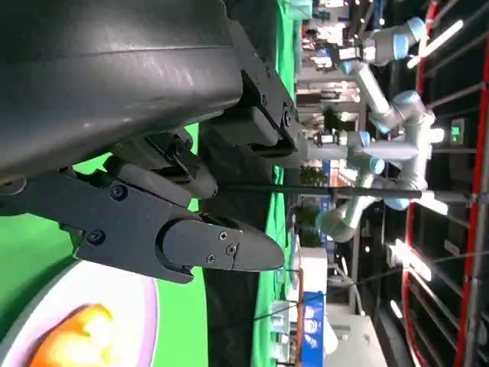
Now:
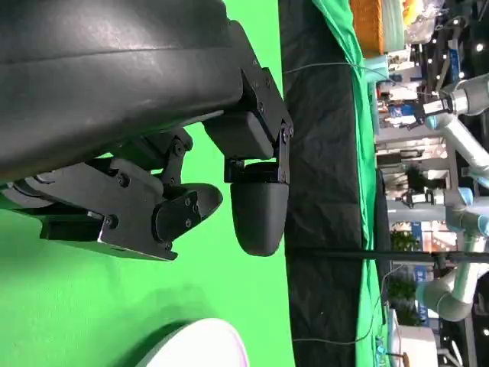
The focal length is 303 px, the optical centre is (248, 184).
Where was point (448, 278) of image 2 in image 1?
[342, 208]
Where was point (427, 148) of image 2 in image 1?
[344, 91]
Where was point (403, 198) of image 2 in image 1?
[314, 138]
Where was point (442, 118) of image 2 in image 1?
[355, 64]
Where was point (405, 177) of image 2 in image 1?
[322, 118]
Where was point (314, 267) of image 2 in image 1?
[228, 199]
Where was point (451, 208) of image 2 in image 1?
[352, 149]
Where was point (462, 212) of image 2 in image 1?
[360, 153]
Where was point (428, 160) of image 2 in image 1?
[343, 102]
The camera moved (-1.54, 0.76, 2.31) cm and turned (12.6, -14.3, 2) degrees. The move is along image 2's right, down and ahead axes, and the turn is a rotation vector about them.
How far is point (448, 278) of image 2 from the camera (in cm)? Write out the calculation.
In image 1: (342, 208)
Lens distortion: small
With the camera's turn undone = (342, 208) rotated by (-12.6, 14.3, -2) degrees = (443, 280)
Parallax in x = 443 − 448 = -5 px, too small to triangulate
Estimated depth ≈ 135.9 cm
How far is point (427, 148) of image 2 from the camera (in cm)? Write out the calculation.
In image 1: (344, 91)
Lens distortion: small
With the camera's turn undone = (344, 91) rotated by (-12.6, 14.3, -2) degrees = (427, 149)
Parallax in y = 149 − 148 = 1 px, too small to triangulate
Estimated depth ≈ 436.7 cm
